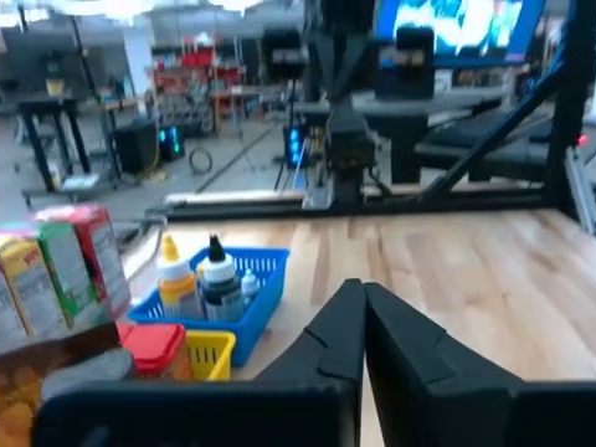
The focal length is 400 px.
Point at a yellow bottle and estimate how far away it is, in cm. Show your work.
Location: (180, 299)
Edge pixels: (160, 281), (192, 274)
Apparent span = √((192 − 160)² + (281 − 274)²) = 33 px
Actual span ≈ 2.9 cm
Depth = focal length × actual span ÷ apparent span = 400 × 2.9 ÷ 33 = 35.2 cm
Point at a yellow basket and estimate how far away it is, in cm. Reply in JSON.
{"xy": [211, 343], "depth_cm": 32.4}
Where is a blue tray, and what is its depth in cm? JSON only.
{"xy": [263, 260], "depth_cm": 47.3}
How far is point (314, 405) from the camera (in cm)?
3.5
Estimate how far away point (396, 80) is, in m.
0.450
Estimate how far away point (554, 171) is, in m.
0.675
